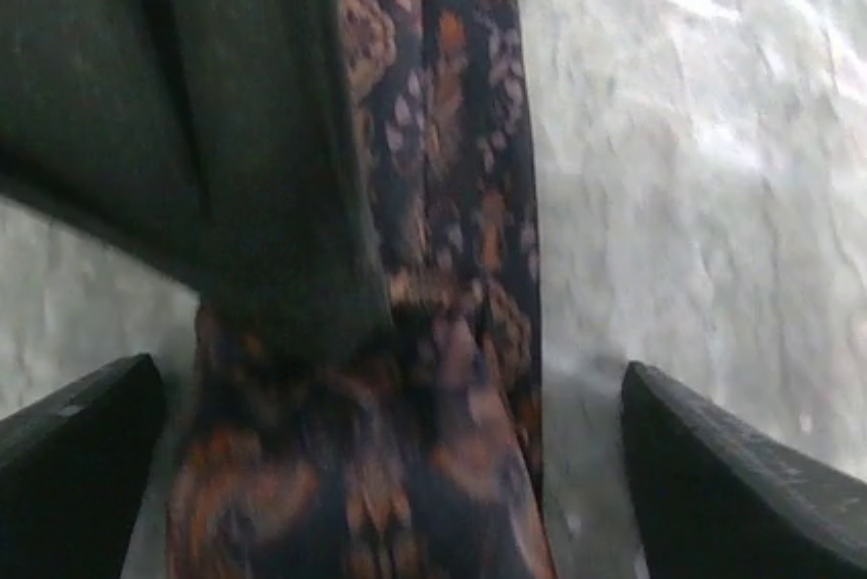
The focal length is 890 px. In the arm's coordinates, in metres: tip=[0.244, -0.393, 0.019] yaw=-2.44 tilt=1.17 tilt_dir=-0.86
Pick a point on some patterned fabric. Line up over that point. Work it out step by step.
Patterned fabric: at (362, 577)
Going straight down, the gripper lands at: (388, 386)
Error right in the picture ≈ -0.002 m
Error up in the picture ≈ -0.031 m
Picture right, in the arm's axes = (cos(yaw), sin(yaw)) = (cos(-2.44), sin(-2.44)) = (-0.764, -0.645)
Picture up, in the arm's axes = (-sin(yaw), cos(yaw)) = (0.645, -0.764)
Move = error right × picture right + error up × picture up = -0.002 × (-0.764, -0.645) + (-0.031) × (0.645, -0.764) = (-0.018, 0.025) m
Goal = tip + move = (0.244, -0.393) + (-0.018, 0.025) = (0.226, -0.368) m
Length of the move = √((-0.018)² + 0.025²) = 0.031 m
Already lined up (within 0.02 m)? 0.031 ≥ 0.02, so no
